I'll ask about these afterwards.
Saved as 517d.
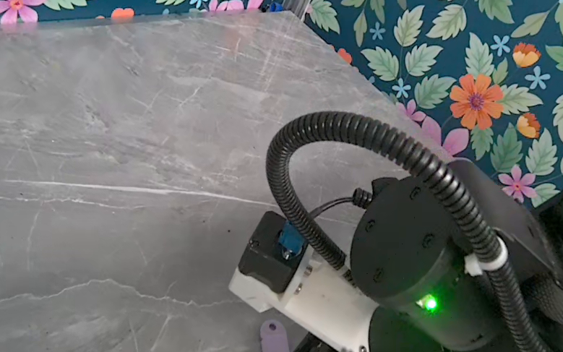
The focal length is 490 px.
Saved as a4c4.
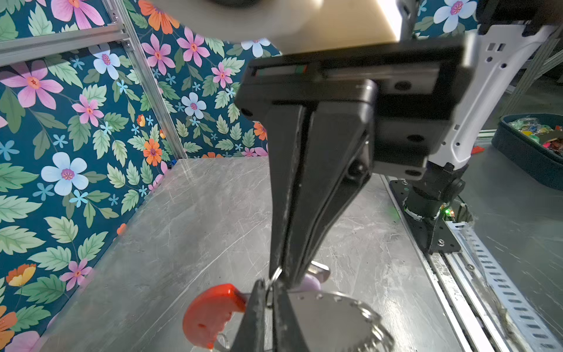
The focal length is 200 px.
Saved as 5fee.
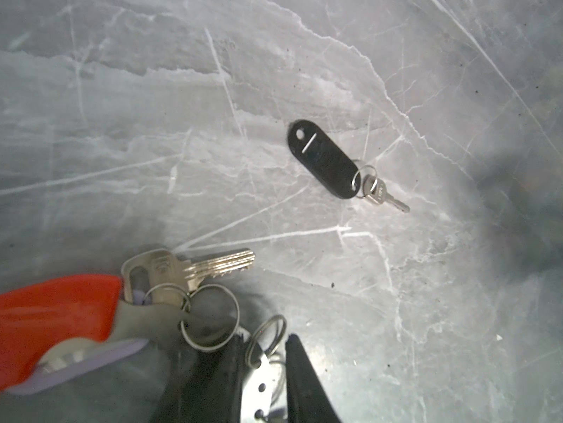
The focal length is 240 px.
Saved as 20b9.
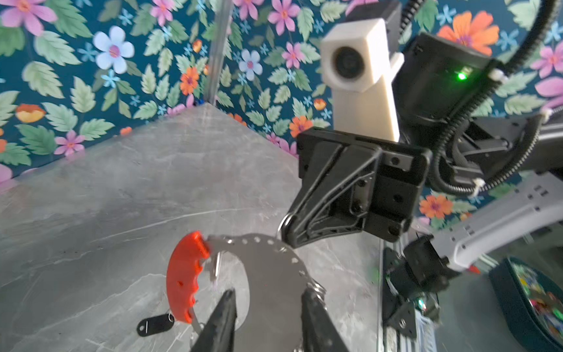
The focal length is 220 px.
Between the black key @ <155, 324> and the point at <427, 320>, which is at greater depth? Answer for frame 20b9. point at <427, 320>
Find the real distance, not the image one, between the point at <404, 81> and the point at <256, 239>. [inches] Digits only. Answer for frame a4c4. 17.2
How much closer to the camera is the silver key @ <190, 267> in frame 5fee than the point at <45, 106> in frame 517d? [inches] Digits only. 15.1
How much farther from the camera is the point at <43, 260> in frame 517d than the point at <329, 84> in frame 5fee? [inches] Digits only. 9.4
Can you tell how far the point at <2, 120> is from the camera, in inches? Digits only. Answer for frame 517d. 17.8
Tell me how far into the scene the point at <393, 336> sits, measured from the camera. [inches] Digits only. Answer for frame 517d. 10.6
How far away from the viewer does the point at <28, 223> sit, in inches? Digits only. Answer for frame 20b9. 13.1
